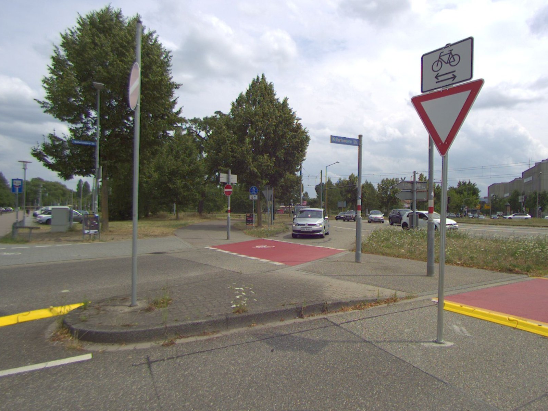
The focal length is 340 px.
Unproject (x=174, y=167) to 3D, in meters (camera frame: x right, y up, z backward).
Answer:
(-10.20, 3.80, -35.62)

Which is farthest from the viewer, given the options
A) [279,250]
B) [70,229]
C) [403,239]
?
[70,229]

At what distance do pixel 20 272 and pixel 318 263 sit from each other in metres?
6.83

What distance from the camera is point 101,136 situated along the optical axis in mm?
18234

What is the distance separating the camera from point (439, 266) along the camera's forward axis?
8.35 meters

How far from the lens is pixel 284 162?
2601 centimetres

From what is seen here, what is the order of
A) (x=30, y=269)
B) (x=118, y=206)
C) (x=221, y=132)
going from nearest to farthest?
(x=30, y=269)
(x=221, y=132)
(x=118, y=206)

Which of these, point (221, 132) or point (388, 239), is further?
point (221, 132)

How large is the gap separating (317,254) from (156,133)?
47.3 feet

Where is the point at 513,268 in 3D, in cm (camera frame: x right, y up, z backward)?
(592, -148, -794)

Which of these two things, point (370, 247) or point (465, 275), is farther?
point (370, 247)

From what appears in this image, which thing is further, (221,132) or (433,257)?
(221,132)

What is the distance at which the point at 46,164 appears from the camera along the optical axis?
1829 cm

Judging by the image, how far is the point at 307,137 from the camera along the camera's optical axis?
27.7 metres

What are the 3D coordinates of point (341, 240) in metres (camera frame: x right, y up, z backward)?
(3.10, -1.55, -15.12)

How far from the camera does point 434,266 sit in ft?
27.0

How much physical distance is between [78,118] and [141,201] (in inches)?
903

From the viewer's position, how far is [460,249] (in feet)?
34.8

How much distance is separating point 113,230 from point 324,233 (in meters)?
11.8

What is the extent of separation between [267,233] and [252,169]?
19.6 feet

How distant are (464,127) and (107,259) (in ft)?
30.5

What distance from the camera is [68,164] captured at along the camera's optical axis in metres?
18.3

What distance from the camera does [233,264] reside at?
8769 mm
